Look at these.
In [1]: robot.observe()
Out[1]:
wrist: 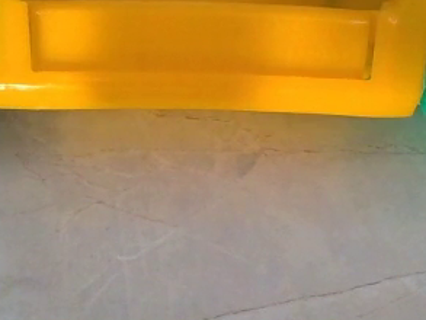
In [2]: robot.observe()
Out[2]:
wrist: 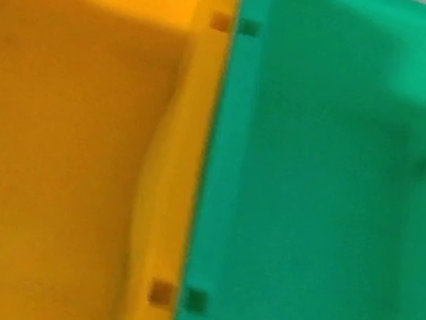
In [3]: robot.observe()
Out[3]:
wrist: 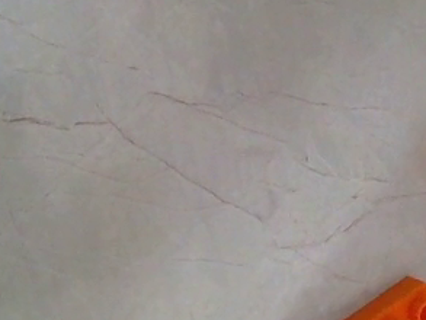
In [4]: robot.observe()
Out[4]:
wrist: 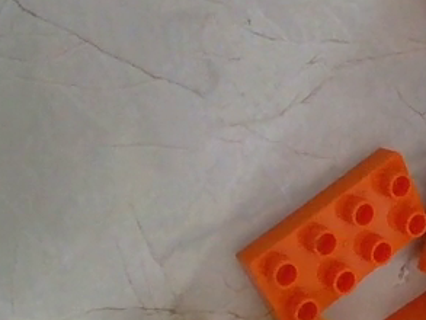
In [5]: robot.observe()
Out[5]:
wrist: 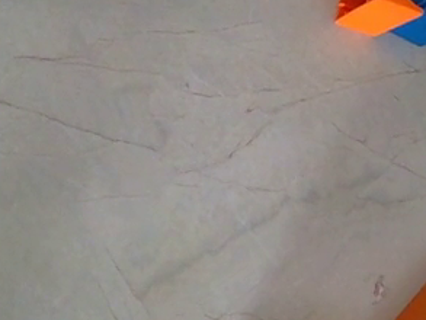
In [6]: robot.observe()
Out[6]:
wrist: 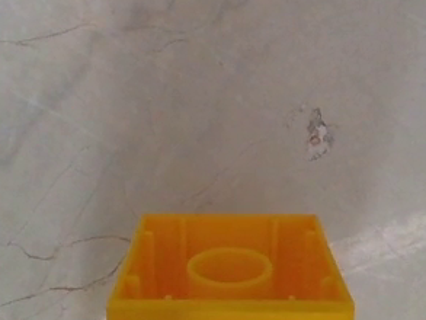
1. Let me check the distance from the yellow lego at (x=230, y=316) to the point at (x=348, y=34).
Best guess: 3.0 inches.
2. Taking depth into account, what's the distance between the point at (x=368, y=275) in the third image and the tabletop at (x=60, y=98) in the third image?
Just about 5.0 inches.
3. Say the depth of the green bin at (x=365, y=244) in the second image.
10.1 inches, roughly.
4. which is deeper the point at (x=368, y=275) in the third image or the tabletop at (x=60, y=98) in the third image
The point at (x=368, y=275) in the third image is further away.
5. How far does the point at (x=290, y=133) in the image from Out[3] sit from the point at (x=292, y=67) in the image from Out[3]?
About 0.9 inches, straight-line.
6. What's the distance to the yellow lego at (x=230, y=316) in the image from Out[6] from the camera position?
Maybe 2.8 inches.
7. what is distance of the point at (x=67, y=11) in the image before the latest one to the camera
Somewhere near 7.7 inches.
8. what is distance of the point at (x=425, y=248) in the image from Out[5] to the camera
Close to 9.1 inches.
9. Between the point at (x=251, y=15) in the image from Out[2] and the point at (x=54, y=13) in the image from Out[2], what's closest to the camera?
The nearer one is the point at (x=251, y=15) in the image from Out[2].
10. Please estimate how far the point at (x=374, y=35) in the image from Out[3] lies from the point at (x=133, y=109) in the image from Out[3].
3.6 inches or so.
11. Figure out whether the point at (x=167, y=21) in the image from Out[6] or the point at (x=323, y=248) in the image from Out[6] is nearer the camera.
The point at (x=323, y=248) in the image from Out[6], it seems.
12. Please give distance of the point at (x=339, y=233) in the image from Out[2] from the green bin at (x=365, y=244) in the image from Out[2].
About 0.5 inches apart.
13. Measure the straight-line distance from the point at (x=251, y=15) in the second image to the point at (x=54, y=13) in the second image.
Just about 3.9 inches.
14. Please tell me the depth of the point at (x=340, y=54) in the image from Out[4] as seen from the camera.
Roughly 7.2 inches.
